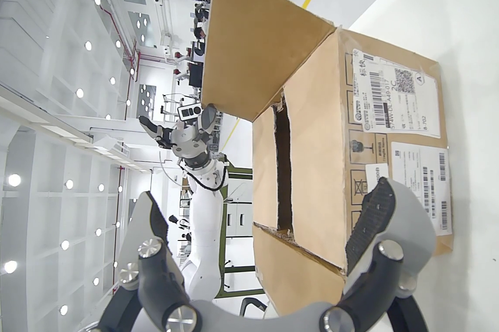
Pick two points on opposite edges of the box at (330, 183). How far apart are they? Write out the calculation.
Actual size ≈ 25.2 cm
Opposite edges: (313, 15), (341, 278)
Size in the image = √((341 - 313)² + (278 - 15)²) = 264 px
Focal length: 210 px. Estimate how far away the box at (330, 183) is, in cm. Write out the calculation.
Distance = focal length × actual size / size in the image = 210 × 25.2 / 264 = 20.0 cm
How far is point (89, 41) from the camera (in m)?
4.478
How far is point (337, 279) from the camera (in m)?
0.191
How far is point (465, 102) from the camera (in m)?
0.220
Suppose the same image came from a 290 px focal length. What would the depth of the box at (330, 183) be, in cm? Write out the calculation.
Distance = focal length × actual size / size in the image = 290 × 25.2 / 264 = 27.7 cm
